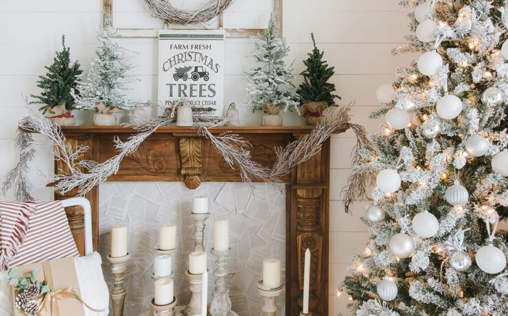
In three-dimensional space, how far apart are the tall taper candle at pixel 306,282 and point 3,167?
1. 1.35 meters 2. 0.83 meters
1

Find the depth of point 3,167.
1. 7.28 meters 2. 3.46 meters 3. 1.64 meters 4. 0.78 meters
3

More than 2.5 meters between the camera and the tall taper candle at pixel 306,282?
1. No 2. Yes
1

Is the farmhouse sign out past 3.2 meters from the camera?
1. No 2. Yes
1

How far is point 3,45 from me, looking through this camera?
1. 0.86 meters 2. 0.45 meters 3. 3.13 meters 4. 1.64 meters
4

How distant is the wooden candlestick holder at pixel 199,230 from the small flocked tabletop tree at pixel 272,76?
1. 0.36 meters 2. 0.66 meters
2

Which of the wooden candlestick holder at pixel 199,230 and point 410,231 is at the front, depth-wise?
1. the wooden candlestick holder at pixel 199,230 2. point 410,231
2

